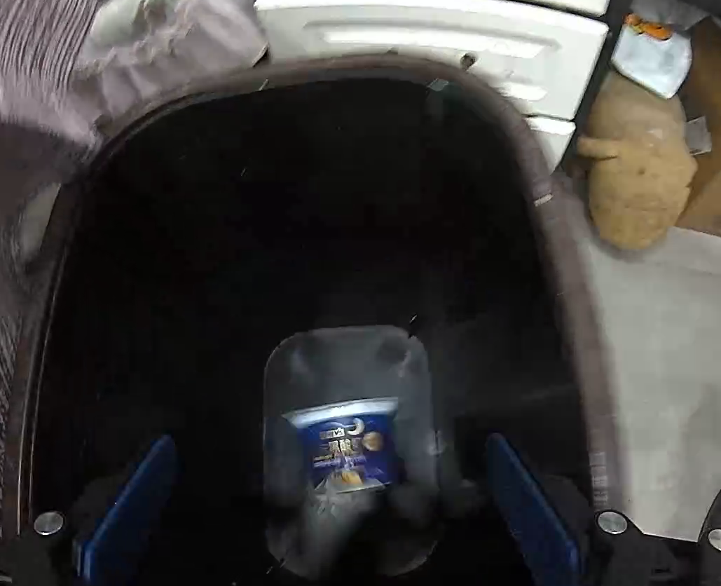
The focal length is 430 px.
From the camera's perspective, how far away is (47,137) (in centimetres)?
11.4

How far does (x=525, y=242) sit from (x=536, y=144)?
0.039 m

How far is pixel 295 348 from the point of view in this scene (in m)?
0.399

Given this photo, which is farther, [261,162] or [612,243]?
[612,243]

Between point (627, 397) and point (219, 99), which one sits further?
point (627, 397)

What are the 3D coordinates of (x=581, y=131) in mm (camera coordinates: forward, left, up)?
(569, -341, 251)

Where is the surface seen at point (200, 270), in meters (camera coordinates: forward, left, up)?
(0.287, 0.111, 0.016)

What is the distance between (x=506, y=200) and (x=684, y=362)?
0.727 metres

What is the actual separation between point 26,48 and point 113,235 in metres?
0.106

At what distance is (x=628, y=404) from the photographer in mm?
605

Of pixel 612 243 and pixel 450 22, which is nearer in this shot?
pixel 450 22

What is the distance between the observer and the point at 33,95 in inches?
4.56

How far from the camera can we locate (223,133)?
0.676ft

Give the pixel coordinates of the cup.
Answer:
[345, 443]

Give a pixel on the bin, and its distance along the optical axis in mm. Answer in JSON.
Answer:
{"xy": [570, 261], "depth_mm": 130}

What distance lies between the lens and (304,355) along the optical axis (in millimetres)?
394

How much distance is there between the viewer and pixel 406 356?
38.3 cm

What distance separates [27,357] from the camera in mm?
127

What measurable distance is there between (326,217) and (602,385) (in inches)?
8.06
